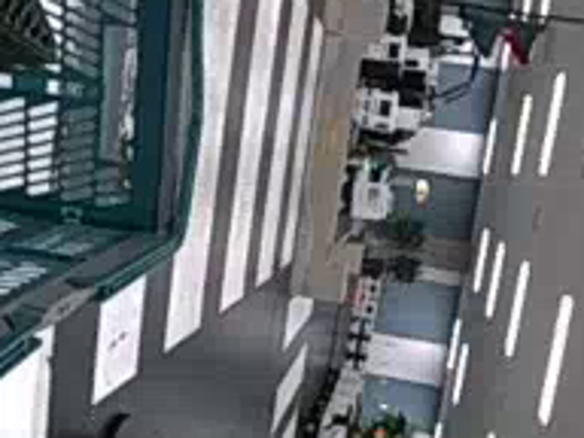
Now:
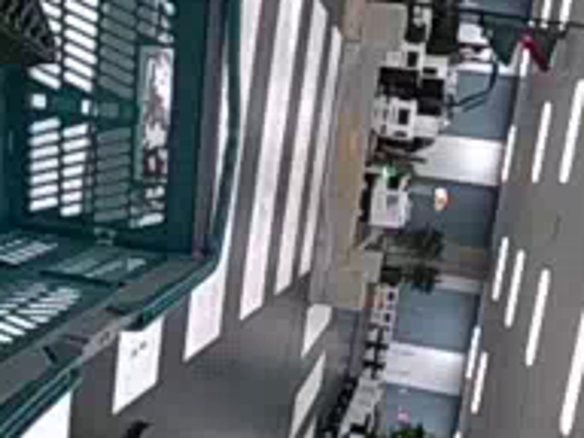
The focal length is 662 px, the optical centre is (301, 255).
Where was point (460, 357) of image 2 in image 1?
[442, 348]
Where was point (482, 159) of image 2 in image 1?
[463, 151]
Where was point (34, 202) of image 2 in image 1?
[1, 181]
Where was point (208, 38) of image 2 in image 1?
[171, 17]
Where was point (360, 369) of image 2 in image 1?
[342, 360]
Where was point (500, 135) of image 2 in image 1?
[481, 127]
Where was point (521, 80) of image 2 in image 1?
[502, 73]
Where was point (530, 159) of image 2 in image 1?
[511, 152]
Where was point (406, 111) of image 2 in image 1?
[387, 102]
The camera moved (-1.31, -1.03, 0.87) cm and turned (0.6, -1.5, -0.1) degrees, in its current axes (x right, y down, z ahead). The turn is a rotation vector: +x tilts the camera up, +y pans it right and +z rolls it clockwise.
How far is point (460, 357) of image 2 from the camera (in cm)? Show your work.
Same point in image 1: (442, 348)
Lens distortion: small
Without the rotation = (442, 348) rotated by (-0.6, 1.5, 0.1) degrees = (460, 356)
Disparity in y = 356 - 357 = -1 px, too small to triangulate
Depth ≈ 1320.0 cm
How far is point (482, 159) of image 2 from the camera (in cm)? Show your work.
Same point in image 1: (463, 151)
Lens distortion: small
Without the rotation = (463, 151) rotated by (-0.6, 1.5, 0.1) degrees = (481, 158)
Disparity in x = 481 - 482 = -1 px, too small to triangulate
Depth ≈ 1284.7 cm
